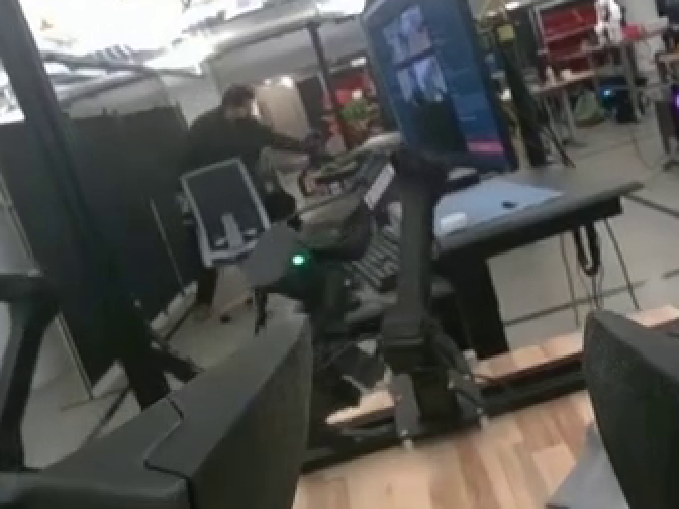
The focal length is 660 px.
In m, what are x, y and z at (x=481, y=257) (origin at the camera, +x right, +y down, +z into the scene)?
(0.284, 0.006, 1.288)

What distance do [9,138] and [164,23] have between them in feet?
5.268

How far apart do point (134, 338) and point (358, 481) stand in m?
0.345

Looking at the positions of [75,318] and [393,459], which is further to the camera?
[75,318]

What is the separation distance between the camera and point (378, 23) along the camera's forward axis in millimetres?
1557

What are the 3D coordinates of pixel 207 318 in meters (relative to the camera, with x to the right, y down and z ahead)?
(-0.931, 0.449, 4.785)

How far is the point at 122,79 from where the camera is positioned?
15.636 ft

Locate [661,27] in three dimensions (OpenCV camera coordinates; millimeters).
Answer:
(2590, -1824, 5005)

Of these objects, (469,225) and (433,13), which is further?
(469,225)

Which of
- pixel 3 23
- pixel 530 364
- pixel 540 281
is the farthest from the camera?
pixel 540 281

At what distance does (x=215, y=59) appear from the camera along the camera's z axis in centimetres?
477.3

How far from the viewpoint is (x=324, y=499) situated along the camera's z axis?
33.56 inches

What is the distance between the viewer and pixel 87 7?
4538mm

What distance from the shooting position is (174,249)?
467.0cm

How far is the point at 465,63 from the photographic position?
1148mm

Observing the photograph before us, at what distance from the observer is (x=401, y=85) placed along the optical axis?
5.156ft

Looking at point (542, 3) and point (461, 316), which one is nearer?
point (461, 316)

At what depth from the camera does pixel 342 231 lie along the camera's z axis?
739 mm

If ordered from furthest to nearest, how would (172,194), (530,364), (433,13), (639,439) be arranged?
1. (172,194)
2. (433,13)
3. (530,364)
4. (639,439)

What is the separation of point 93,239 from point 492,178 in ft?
3.823

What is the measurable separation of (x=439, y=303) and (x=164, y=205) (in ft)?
12.094

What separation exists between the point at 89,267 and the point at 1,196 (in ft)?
12.306

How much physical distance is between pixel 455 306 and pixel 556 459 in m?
0.555
